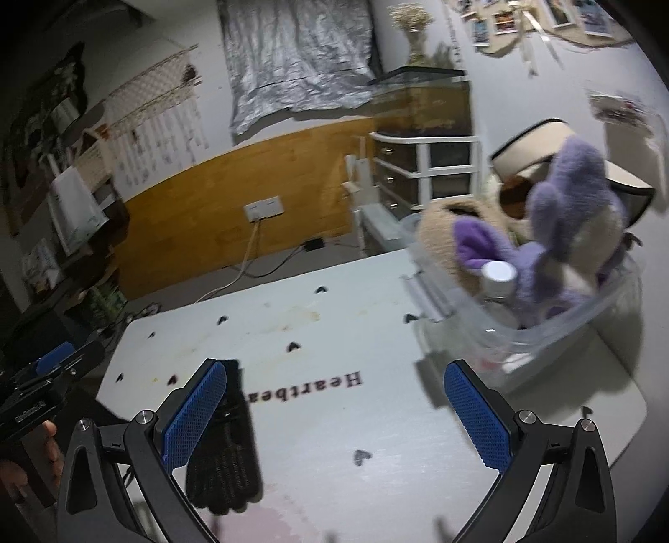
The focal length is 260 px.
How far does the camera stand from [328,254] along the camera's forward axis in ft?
3.686

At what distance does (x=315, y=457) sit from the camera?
0.306 metres

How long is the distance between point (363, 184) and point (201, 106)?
0.804 m

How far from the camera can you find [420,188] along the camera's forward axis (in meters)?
0.616

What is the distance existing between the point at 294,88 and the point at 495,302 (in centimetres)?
113.4

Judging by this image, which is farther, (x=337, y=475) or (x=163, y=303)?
(x=163, y=303)

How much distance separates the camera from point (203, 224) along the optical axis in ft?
3.592

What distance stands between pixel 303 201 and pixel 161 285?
923 mm

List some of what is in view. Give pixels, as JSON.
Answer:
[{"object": "clear plastic container", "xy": [556, 325]}, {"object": "purple plush toy", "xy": [560, 234]}]

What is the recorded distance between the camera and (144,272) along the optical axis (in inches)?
45.20

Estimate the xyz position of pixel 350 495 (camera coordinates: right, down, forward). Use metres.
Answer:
(0.017, 0.268, 0.253)

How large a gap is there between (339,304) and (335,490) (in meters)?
0.375

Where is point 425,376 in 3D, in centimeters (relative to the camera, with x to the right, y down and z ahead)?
(14.2, 14.2, 37.8)

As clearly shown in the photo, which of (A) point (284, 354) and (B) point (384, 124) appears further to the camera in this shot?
(B) point (384, 124)

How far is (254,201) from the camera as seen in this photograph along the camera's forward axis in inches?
42.93

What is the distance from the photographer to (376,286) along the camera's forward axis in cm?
58.2

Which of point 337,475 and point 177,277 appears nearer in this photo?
point 337,475

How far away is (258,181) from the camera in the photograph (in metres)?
1.040
